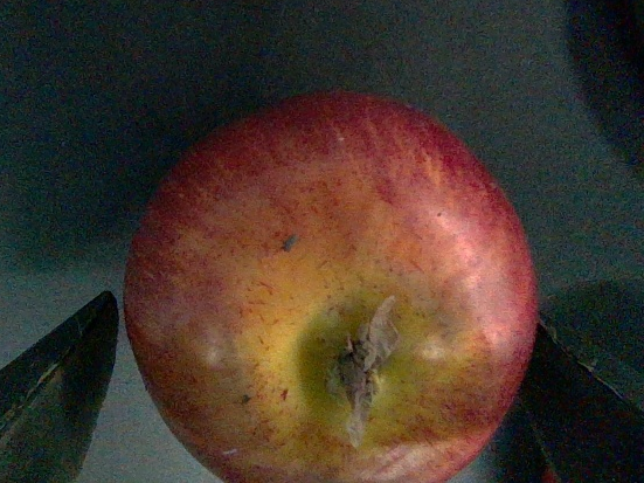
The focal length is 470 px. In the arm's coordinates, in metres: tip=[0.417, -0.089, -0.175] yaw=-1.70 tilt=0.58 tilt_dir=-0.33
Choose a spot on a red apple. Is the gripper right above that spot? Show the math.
Red apple: pixel (329, 274)
Spot straight below the gripper: (307, 312)
Offset right in the picture ≈ -0.005 m (as if seen from straight overhead; perspective puts the point's pixel right of the landing spot)
Offset up in the picture ≈ 0.012 m
Picture right, in the arm's axes = (cos(yaw), sin(yaw)) = (cos(-1.70), sin(-1.70)) = (-0.129, -0.992)
Picture up, in the arm's axes = (-sin(yaw), cos(yaw)) = (0.992, -0.129)
Move = offset right × picture right + offset up × picture up = -0.005 × (-0.129, -0.992) + 0.012 × (0.992, -0.129) = (0.013, 0.003) m
Target = tip + move = (0.417, -0.089) + (0.013, 0.003) = (0.430, -0.086) m
Distance to move = √(0.013² + 0.003²) = 0.013 m
Lined up (within 0.02 m)? 0.013 < 0.02, so yes
